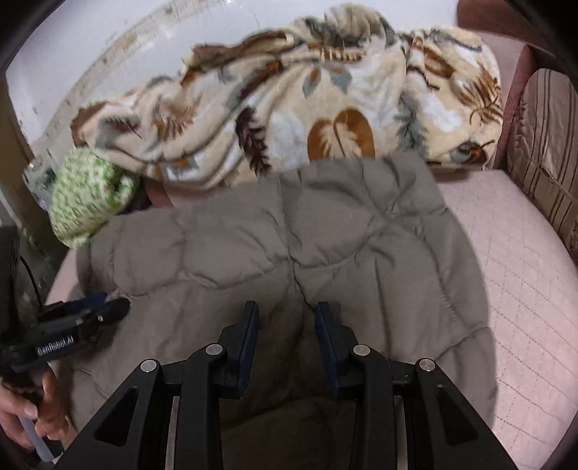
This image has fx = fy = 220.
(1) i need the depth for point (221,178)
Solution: Depth: 37.8 cm.
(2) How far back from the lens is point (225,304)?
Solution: Approximately 15.1 cm.
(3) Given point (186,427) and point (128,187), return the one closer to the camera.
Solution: Point (186,427).
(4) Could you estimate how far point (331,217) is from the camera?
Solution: Around 17.3 cm.
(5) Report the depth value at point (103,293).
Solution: Its depth is about 18.9 cm.
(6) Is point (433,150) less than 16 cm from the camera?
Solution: nope
